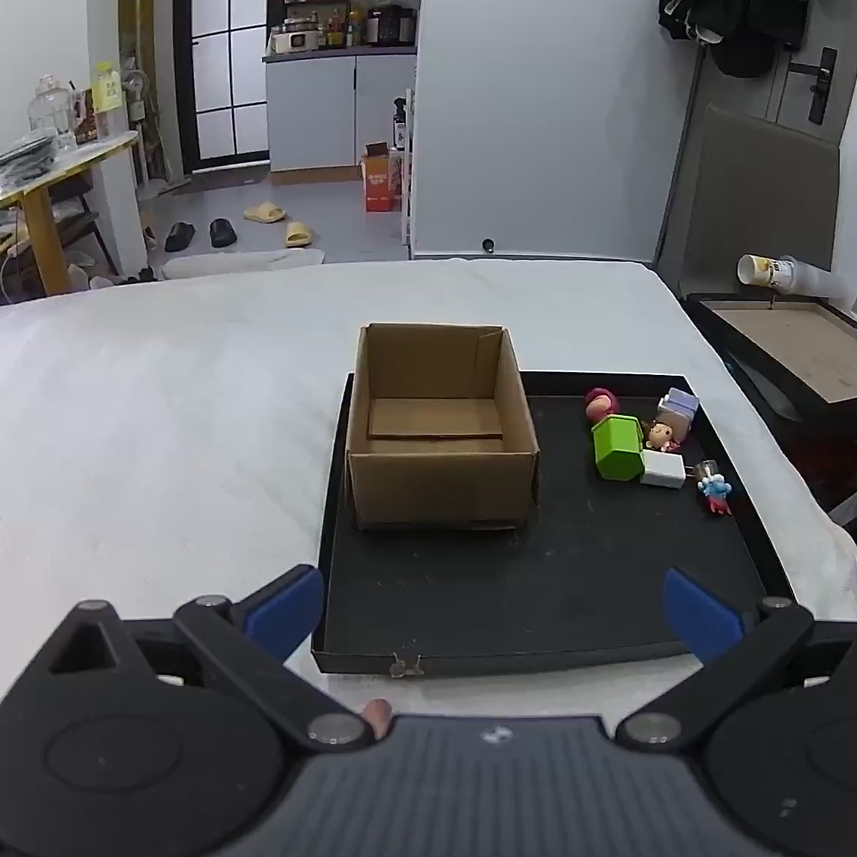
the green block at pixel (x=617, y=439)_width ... 47 mm
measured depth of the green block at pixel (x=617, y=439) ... 515 mm
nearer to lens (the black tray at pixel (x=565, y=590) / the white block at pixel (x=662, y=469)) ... the black tray
